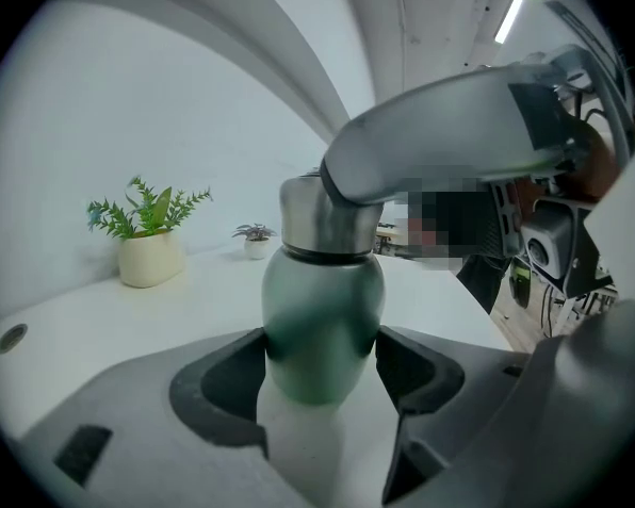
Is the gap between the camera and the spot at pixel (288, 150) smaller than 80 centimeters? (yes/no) yes
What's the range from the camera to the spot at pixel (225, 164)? about 38.5 centimeters
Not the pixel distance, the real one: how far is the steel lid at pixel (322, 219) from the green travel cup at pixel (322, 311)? about 3.6 centimeters
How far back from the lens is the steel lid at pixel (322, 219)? about 5.9 centimeters
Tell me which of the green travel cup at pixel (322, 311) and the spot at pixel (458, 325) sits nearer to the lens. the green travel cup at pixel (322, 311)
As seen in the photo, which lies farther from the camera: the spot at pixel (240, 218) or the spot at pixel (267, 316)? the spot at pixel (240, 218)
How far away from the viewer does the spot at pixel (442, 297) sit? about 23.5 centimeters
